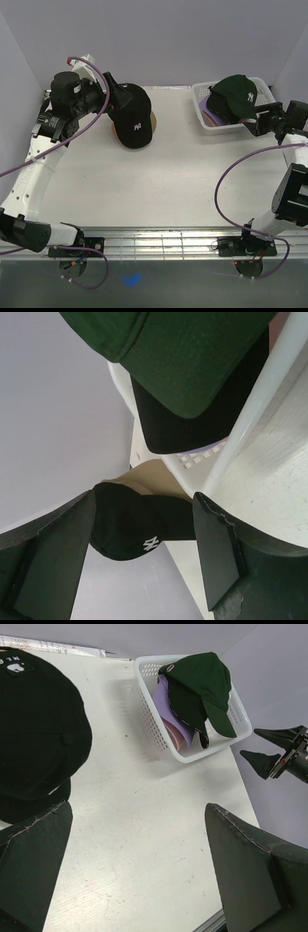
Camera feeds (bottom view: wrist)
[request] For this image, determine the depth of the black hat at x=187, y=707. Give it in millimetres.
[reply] The black hat at x=187, y=707 has a depth from the camera of 586mm.
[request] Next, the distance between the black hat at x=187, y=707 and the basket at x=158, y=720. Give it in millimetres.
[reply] In the real scene, the black hat at x=187, y=707 and the basket at x=158, y=720 are separated by 85mm, point to point.
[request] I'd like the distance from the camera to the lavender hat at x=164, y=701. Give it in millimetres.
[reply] The distance between the camera and the lavender hat at x=164, y=701 comes out to 581mm.
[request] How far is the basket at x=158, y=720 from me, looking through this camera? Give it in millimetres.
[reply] The distance from the camera to the basket at x=158, y=720 is 550mm.
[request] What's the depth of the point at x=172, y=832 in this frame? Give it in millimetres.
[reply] The camera depth at the point at x=172, y=832 is 617mm.
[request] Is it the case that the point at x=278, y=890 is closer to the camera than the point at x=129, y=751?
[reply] Yes
